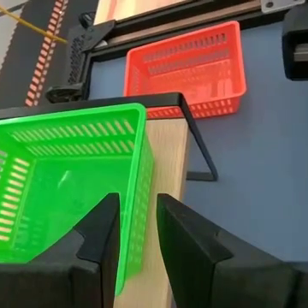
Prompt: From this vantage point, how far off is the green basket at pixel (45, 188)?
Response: 26.3 centimetres.

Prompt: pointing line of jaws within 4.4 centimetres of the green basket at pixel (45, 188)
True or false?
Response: False.

